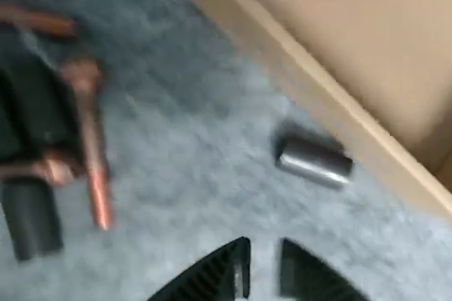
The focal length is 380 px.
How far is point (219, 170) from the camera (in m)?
0.18
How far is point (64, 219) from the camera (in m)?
0.17
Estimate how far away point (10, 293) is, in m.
0.17
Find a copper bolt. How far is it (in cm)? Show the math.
Pixel: (81, 73)
Edge pixels: (77, 58), (113, 217)
Span in pixels = sqrt((113 - 77)^2 + (217 - 58)^2) = 163 px
Actual span: about 6.8 cm
Depth = focal length * actual span / span in pixels = 380 * 6.8 / 163 = 15.9 cm
